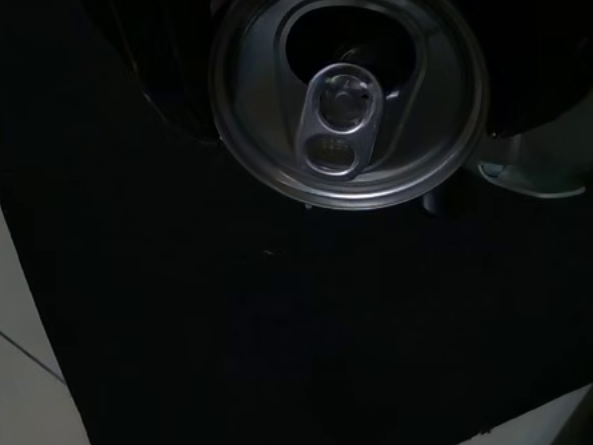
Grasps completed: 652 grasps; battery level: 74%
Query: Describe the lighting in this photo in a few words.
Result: Very dim, mostly dark.
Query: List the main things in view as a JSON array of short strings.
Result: ["opened can with pull tab", "black flat surface", "pale tiled floor", "dark gripper parts"]
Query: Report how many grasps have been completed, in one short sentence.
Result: 652 grasps have been completed.
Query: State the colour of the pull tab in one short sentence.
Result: The pull tab is silver-grey.
Query: How far back from the lens is the can at x=349, y=80 (millimetres)?
Result: 77 millimeters or so.
